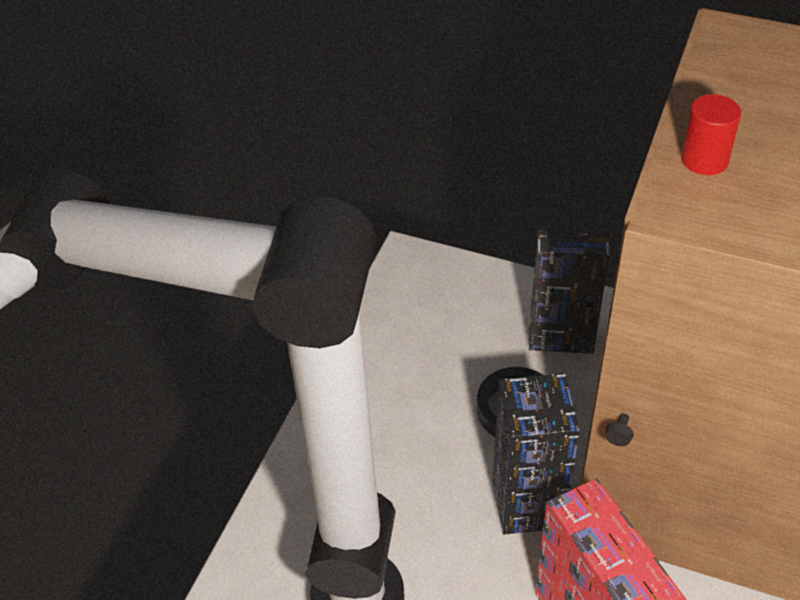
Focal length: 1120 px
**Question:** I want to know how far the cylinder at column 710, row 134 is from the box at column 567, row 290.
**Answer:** 46.7 cm.

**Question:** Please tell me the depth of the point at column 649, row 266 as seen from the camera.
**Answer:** 94.1 cm.

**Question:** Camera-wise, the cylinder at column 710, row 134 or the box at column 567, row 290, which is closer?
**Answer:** The cylinder.

